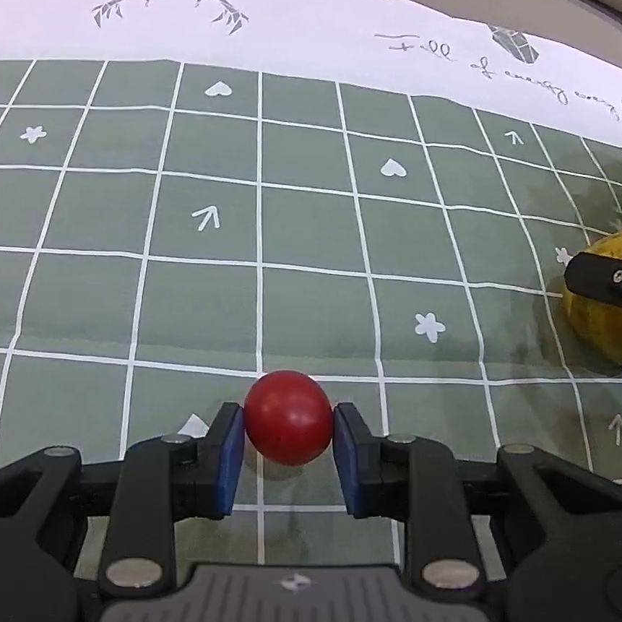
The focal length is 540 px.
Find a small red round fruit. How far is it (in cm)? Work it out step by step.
Location: (289, 417)
Edge pixels: (288, 370), (288, 466)
Apparent size = 466 - 370 = 96 px
Real size ~ 2.8 cm
Depth = focal length * real size / apparent size = 540 * 2.8 / 96 = 15.8 cm
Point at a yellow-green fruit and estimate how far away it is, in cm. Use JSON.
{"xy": [618, 326], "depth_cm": 20.8}
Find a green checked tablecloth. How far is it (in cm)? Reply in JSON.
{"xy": [76, 269], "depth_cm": 21.2}
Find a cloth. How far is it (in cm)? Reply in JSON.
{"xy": [148, 16], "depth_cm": 33.6}
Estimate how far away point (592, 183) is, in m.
0.322
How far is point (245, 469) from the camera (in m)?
0.182
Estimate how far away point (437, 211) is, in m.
0.272
